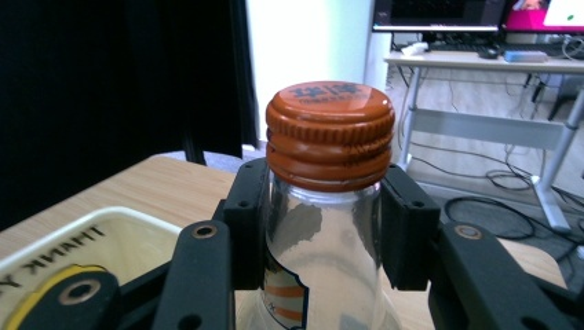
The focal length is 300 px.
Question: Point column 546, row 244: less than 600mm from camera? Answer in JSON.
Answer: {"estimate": false}

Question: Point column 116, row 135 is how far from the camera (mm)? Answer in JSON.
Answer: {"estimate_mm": 1440}

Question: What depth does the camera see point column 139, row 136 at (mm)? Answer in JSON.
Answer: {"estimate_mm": 1549}

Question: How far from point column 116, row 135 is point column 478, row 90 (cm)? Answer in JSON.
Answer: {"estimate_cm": 342.0}

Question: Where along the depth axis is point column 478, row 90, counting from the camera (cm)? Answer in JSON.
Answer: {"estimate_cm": 319.7}

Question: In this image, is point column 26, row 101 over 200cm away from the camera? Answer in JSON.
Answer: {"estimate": false}

